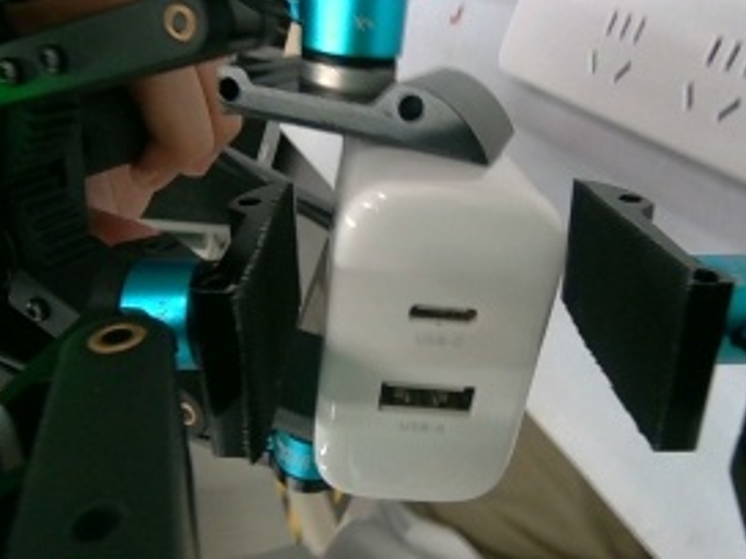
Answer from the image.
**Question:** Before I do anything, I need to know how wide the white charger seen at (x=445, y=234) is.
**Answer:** 2.5 cm

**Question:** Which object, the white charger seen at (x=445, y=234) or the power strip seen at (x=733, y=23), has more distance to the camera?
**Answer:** The power strip

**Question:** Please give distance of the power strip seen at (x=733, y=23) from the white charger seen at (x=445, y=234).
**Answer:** 15.7 cm

